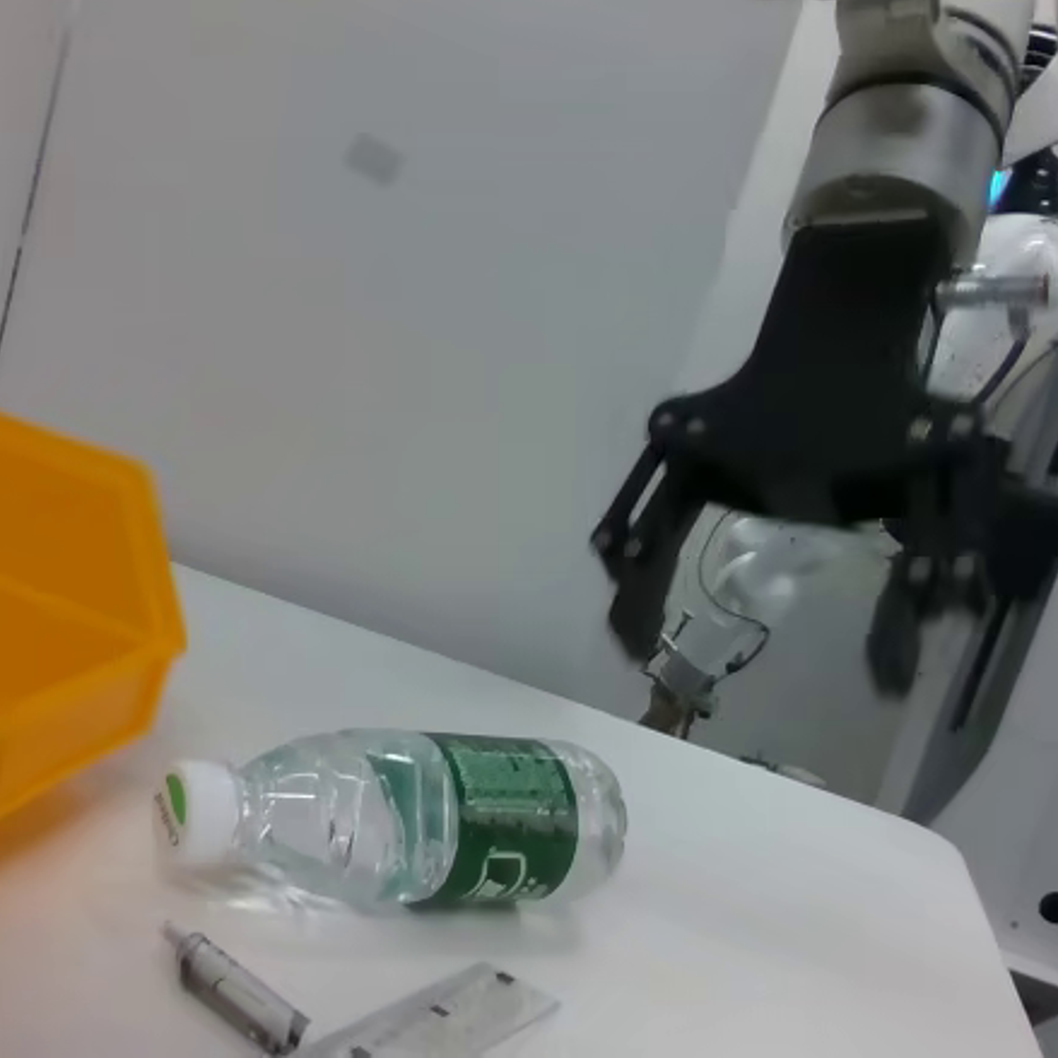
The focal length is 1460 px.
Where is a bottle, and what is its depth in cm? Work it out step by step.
Pixel: (357, 815)
Opposite edges: (390, 731), (390, 902)
Size in pixels = 902 − 731 = 171 px
Physical size ≈ 5.8 cm
Distance = focal length × physical size / size in pixels = 1460 × 5.8 / 171 = 49.5 cm
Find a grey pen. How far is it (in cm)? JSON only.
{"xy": [251, 1008], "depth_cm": 42.5}
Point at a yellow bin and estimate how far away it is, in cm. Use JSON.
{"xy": [6, 545], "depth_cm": 56.4}
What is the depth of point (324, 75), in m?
0.85
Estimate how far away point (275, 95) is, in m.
0.85
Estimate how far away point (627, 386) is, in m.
0.84
